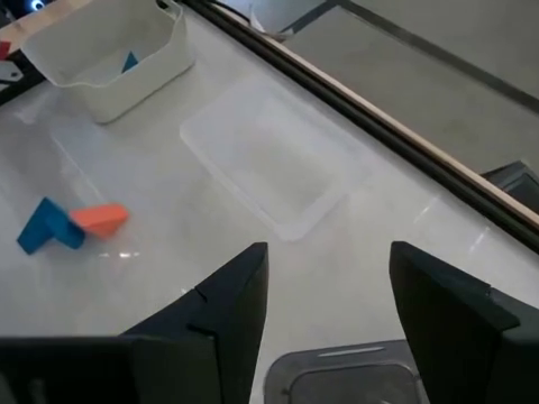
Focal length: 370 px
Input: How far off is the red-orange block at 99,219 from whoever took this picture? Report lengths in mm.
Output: Close to 410 mm.
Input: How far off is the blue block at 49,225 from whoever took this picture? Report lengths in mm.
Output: Close to 411 mm.
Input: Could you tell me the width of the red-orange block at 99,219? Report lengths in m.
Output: The red-orange block at 99,219: about 0.036 m.
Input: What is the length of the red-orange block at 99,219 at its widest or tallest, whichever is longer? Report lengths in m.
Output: Somewhere around 0.054 m.
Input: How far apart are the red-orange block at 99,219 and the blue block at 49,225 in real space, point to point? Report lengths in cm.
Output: I get 5.8 cm.
